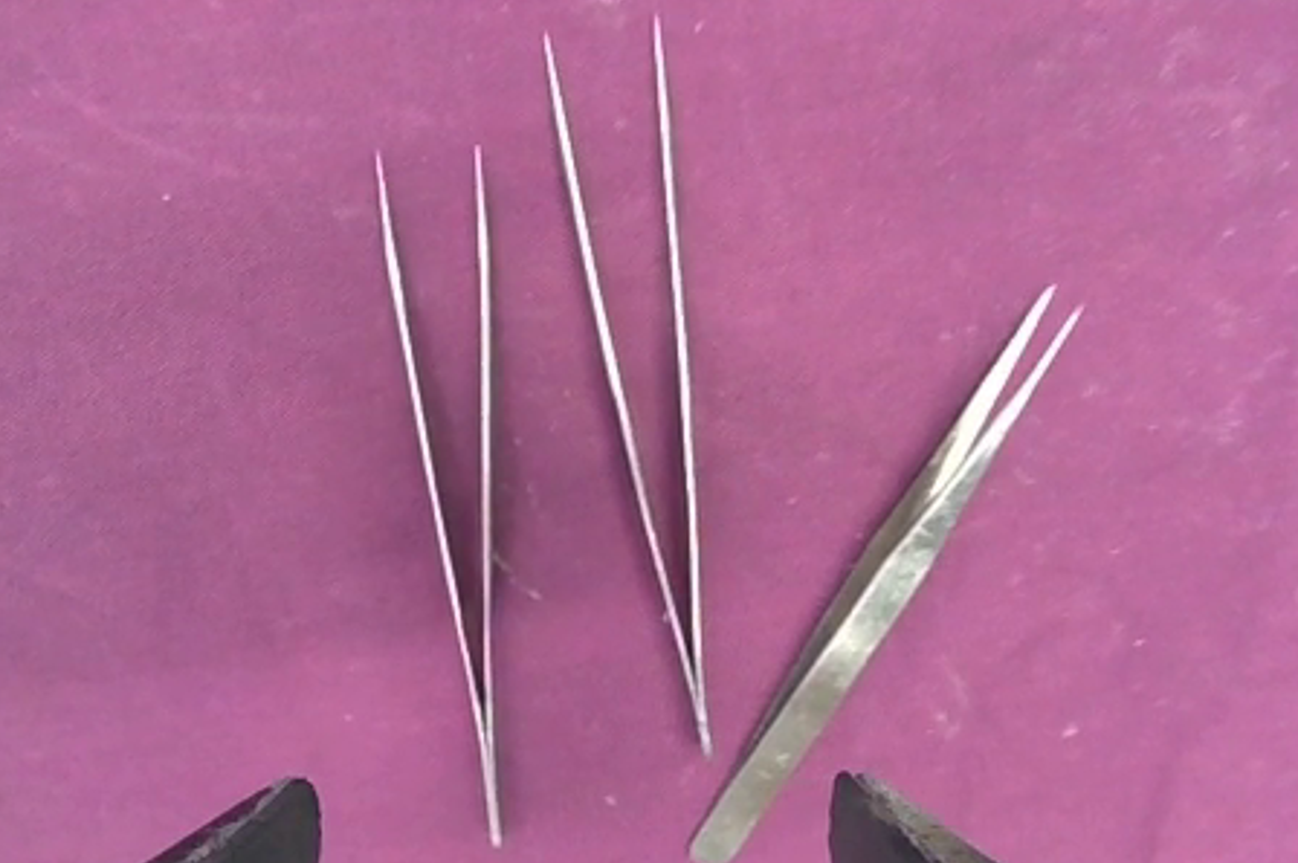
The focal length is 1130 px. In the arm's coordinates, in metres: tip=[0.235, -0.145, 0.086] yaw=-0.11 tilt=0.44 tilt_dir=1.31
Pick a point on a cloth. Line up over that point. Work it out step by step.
Cloth: pixel (56, 461)
Going straight down, the gripper lands at: (563, 583)
Error right in the image ≈ -0.087 m
Error up in the image ≈ 0.026 m
Image right, in the arm's axes = (cos(yaw), sin(yaw)) = (cos(-0.11), sin(-0.11)) = (0.994, -0.110)
Image up, in the arm's axes = (-sin(yaw), cos(yaw)) = (0.110, 0.994)
Move = error right × image right + error up × image up = -0.087 × (0.994, -0.110) + 0.026 × (0.110, 0.994) = (-0.084, 0.035) m
Goal = tip + move = (0.235, -0.145) + (-0.084, 0.035) = (0.151, -0.110) m
Length of the move = √((-0.084)² + 0.035²) = 0.091 m
Lined up to begin with (within 0.02 m)? 0.091 ≥ 0.02, so no
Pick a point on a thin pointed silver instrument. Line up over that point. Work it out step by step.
Thin pointed silver instrument: pixel (888, 577)
Going straight down, the gripper lands at: (563, 583)
Error right in the image ≈ 0.061 m
Error up in the image ≈ 0.003 m
Image right, in the arm's axes = (cos(yaw), sin(yaw)) = (cos(-0.11), sin(-0.11)) = (0.994, -0.110)
Image up, in the arm's axes = (-sin(yaw), cos(yaw)) = (0.110, 0.994)
Move = error right × image right + error up × image up = 0.061 × (0.994, -0.110) + 0.003 × (0.110, 0.994) = (0.061, -0.004) m
Goal = tip + move = (0.235, -0.145) + (0.061, -0.004) = (0.296, -0.149) m
Length of the move = √(0.061² + (-0.004)²) = 0.061 m
Lined up to begin with (within 0.02 m)? 0.061 ≥ 0.02, so no
